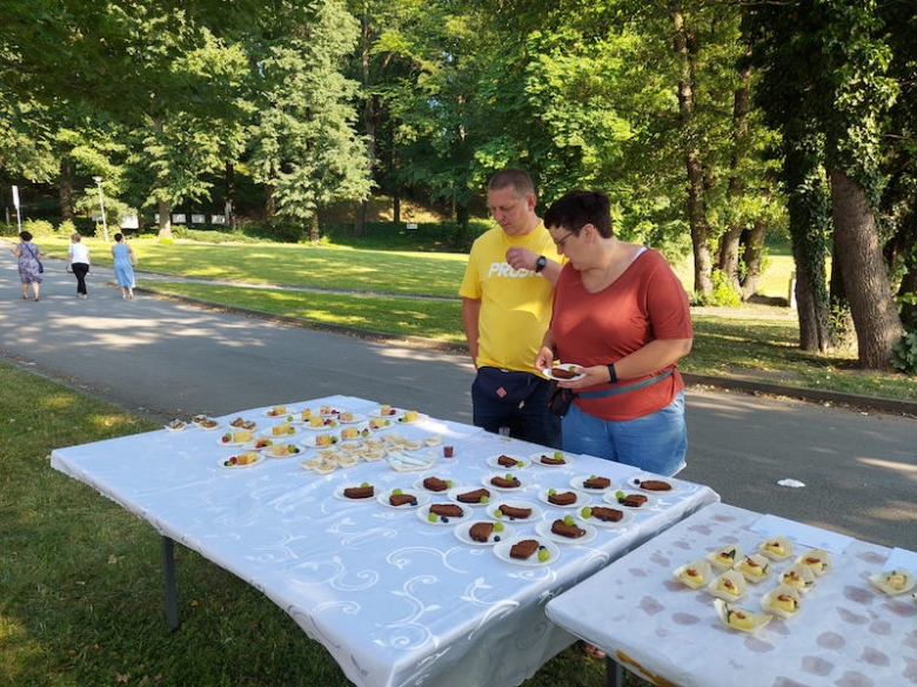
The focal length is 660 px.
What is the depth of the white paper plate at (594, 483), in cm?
268.9
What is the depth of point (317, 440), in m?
3.263
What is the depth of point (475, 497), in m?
2.508
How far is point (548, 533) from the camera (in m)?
2.203
